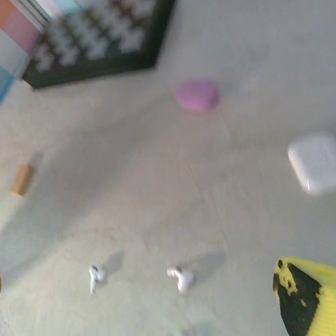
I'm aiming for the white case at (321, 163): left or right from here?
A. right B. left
A
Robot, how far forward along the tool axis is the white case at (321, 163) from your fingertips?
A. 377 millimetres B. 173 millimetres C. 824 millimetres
B
